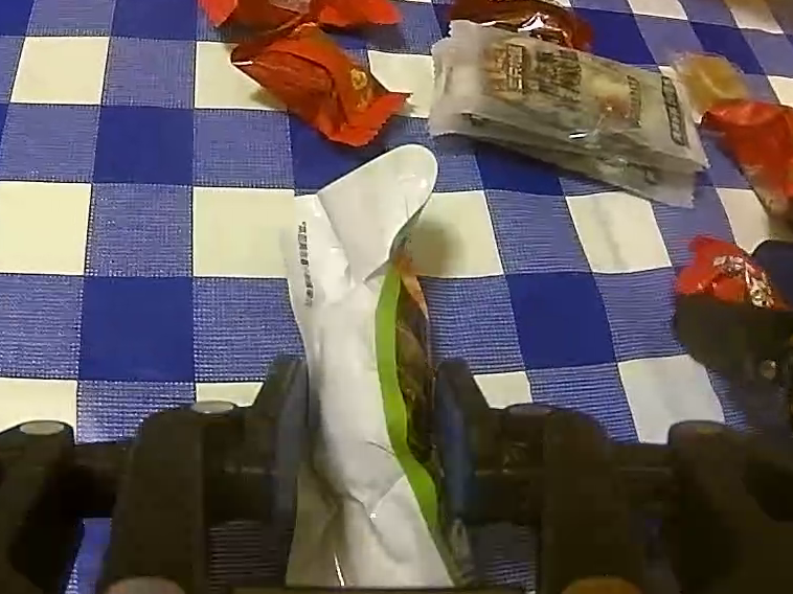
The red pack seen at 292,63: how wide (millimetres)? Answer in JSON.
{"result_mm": 23}
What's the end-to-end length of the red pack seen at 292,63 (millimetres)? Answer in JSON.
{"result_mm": 45}
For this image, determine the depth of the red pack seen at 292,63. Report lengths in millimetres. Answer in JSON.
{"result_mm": 219}
